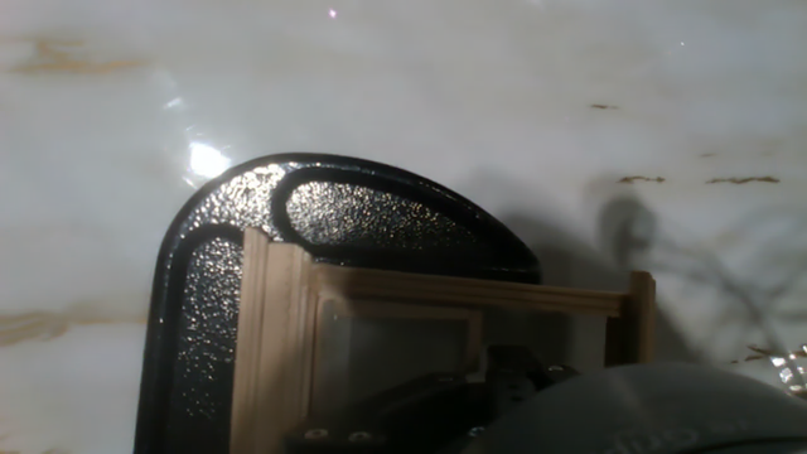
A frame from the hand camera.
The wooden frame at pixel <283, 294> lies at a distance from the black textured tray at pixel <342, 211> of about 1.5 in.
